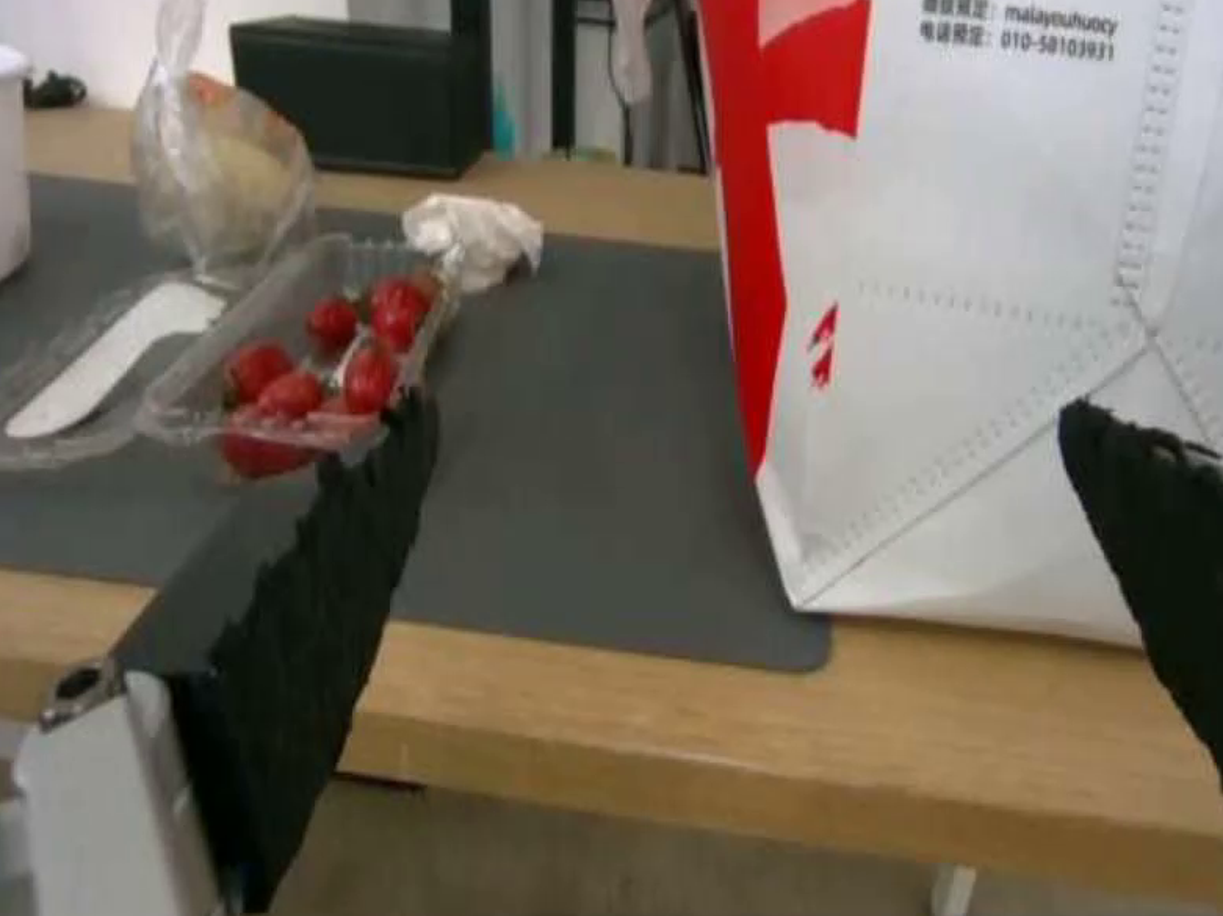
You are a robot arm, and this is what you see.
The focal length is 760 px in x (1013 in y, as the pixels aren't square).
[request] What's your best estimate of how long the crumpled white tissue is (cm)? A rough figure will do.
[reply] Approx. 9 cm.
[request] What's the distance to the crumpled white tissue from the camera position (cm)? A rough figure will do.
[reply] Approx. 51 cm.
